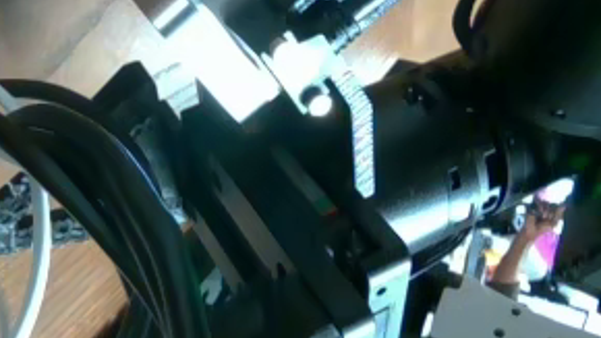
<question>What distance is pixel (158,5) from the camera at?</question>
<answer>137 mm</answer>
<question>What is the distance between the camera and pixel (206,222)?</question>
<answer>183 mm</answer>
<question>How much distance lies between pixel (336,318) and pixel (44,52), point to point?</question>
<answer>203 mm</answer>
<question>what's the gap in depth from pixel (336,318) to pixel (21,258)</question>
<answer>157 mm</answer>
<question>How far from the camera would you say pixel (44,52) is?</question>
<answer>289 mm</answer>
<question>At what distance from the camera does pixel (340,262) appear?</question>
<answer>165 mm</answer>
